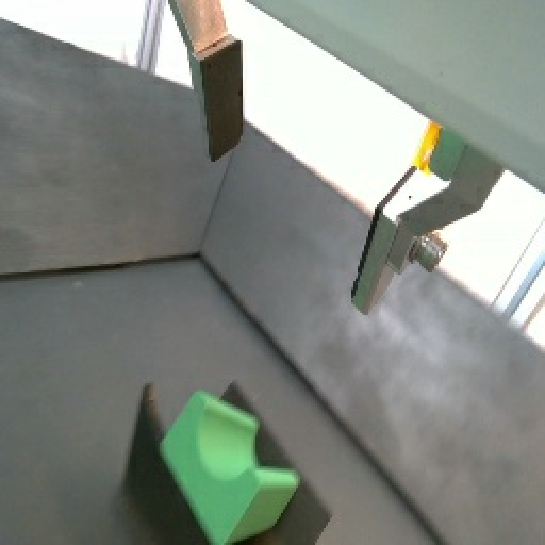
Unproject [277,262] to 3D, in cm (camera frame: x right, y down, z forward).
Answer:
(1.7, -1.3, 48.3)

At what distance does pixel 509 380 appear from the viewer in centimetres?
36.9

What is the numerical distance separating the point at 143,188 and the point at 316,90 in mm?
348

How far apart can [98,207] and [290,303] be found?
0.26 meters

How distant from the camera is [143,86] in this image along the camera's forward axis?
1.543 ft

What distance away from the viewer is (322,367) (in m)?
0.41

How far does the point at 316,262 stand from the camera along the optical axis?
47.2 centimetres

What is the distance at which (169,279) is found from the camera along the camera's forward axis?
17.89 inches

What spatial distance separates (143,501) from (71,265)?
23.5cm

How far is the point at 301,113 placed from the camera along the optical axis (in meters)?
0.63

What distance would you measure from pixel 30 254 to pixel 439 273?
19.02 inches

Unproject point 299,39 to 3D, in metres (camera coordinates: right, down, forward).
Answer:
(0.064, -0.341, 0.639)

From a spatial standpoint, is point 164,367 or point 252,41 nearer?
point 164,367

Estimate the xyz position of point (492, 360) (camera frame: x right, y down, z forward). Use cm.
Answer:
(26.1, 7.4, 37.9)

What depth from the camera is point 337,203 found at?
0.51 metres

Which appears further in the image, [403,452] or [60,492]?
[403,452]

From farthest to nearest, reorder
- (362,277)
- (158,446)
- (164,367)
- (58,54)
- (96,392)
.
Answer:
(58,54) > (164,367) > (96,392) > (158,446) > (362,277)

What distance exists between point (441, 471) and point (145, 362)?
0.32m

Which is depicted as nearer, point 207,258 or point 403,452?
point 403,452

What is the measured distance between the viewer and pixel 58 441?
0.823 feet

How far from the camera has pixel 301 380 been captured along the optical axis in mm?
421

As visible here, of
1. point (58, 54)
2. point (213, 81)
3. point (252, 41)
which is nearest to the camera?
point (213, 81)

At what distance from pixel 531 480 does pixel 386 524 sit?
0.15 m
